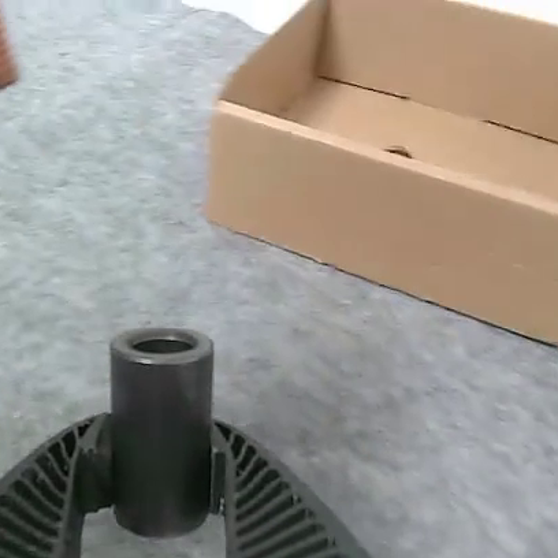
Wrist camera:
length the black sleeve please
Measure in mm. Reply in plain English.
43 millimetres, roughly.

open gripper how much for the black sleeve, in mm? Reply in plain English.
About 20 millimetres.

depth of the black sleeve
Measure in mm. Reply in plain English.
That's 119 millimetres.

